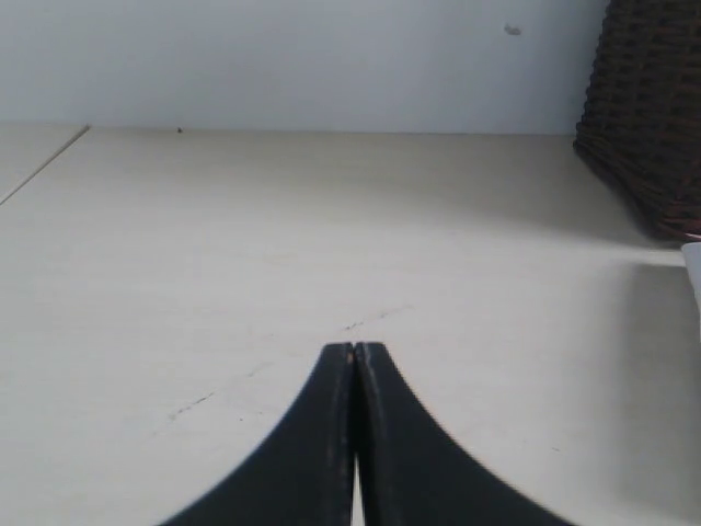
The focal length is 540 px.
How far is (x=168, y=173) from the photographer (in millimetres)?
594

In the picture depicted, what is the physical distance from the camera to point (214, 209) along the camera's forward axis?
53.1 cm

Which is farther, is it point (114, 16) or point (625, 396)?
point (114, 16)

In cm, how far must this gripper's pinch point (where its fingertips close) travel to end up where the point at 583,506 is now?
22.4

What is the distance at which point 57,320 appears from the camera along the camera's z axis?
1.306ft

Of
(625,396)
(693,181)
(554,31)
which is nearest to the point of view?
(625,396)

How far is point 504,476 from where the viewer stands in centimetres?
29.3

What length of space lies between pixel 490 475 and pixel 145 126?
28.12 inches

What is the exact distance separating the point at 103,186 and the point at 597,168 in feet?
1.722

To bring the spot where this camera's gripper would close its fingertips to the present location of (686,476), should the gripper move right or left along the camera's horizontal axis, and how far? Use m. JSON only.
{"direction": "right", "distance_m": 0.180}

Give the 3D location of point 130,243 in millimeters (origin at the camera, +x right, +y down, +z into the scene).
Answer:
(-193, 5, 481)

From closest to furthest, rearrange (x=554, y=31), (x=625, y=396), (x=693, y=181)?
(x=625, y=396) < (x=693, y=181) < (x=554, y=31)

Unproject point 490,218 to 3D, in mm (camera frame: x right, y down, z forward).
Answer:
(135, -19, 513)

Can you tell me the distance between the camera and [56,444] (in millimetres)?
311

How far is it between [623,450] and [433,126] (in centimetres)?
46.3

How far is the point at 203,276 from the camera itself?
441 millimetres

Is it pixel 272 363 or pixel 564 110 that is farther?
pixel 564 110

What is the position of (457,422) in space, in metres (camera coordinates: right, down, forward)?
(0.065, 0.109, 0.321)

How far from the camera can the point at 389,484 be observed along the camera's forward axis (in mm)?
66

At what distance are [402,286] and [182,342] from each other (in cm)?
17.0

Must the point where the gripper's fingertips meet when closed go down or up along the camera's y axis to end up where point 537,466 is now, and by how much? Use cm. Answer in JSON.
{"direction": "down", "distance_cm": 9.2}

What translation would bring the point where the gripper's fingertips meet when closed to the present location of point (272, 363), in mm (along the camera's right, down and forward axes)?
(-53, 51, 241)

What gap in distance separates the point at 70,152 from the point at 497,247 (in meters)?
0.500

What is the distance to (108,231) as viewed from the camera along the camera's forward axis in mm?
498

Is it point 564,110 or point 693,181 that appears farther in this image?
point 564,110

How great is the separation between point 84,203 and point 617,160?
518 millimetres

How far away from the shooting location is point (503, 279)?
0.434 m
